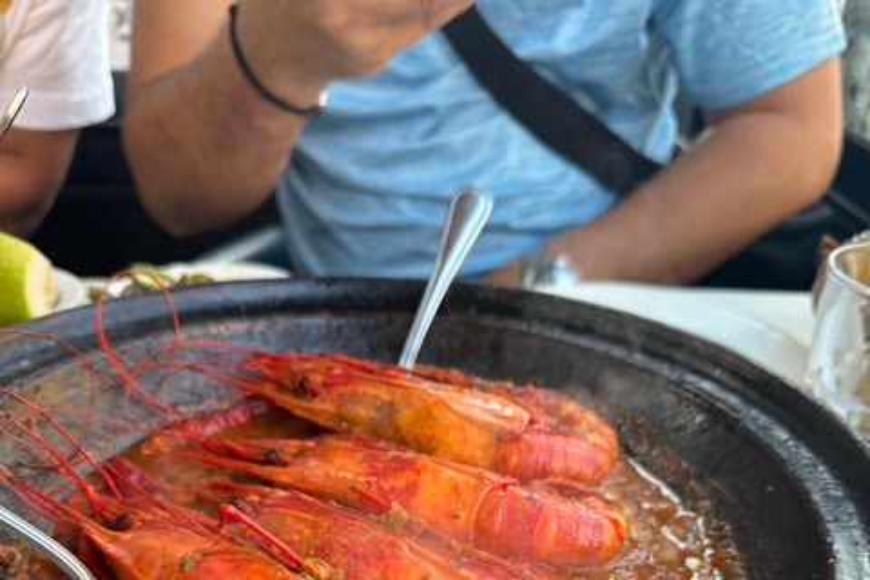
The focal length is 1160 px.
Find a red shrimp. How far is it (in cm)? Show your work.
Location: (426, 495)
Endpoints: (147, 441), (622, 539)
Size in pixels = √((622 − 147)² + (539 − 441)²) = 485 px
Actual size ≈ 21.8 cm
Distance = focal length × actual size / size in pixels = 1160 × 21.8 / 485 = 52.1 cm
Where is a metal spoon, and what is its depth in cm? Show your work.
Location: (448, 261)
Endpoints: (403, 367), (477, 189)
Size in pixels = √((477 − 403)² + (367 − 189)²) = 193 px
Actual size ≈ 10.1 cm
Distance = focal length × actual size / size in pixels = 1160 × 10.1 / 193 = 60.7 cm
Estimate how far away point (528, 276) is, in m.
0.80
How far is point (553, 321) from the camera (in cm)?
58.2
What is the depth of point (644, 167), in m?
0.82
